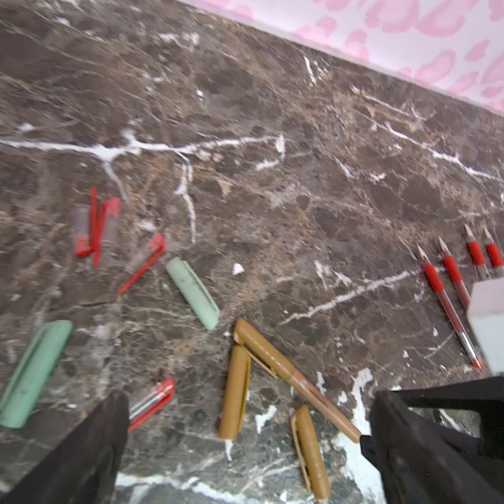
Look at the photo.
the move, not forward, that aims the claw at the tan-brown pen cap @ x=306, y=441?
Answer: 4.2 cm to the right, 14.5 cm down
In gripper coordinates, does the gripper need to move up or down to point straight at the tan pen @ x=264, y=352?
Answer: Down
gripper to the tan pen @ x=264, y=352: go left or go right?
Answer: Right
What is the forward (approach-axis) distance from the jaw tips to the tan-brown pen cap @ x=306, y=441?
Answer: 7.4 cm
